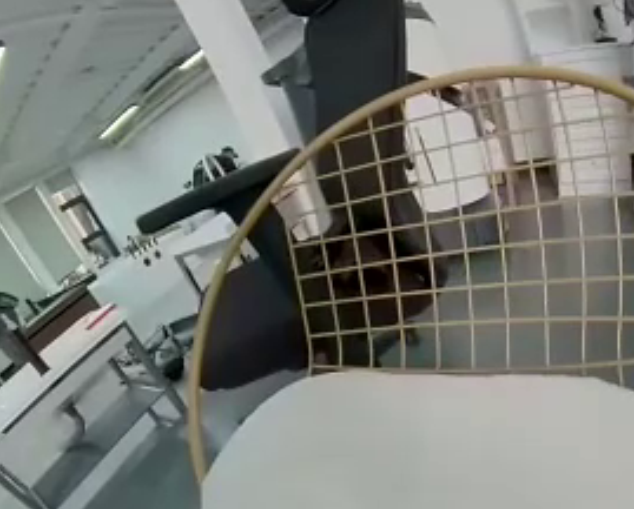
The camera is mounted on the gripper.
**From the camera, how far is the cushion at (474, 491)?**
21.9 cm.

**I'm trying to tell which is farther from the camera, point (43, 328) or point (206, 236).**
Point (43, 328).

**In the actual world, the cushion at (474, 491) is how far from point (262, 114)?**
203.7 cm.

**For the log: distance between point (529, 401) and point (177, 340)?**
256.3 cm.

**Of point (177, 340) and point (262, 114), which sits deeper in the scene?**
Point (177, 340).

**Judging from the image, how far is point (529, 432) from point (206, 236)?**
169.2 cm.

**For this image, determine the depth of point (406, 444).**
28.1 cm.

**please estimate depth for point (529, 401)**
29.0 cm.

